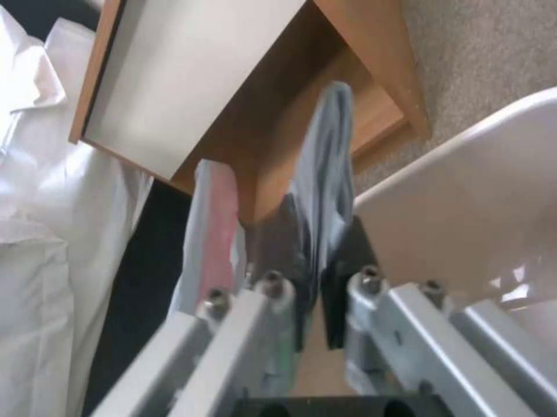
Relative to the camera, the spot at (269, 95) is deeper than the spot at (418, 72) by 0.264 m.
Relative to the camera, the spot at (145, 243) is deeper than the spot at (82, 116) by 0.171 m.
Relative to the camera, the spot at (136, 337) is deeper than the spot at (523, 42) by 0.125 m.
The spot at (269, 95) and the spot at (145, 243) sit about 0.429 m from each other.
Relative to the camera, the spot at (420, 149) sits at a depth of 0.473 m.
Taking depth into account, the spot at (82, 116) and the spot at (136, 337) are 0.305 m apart.
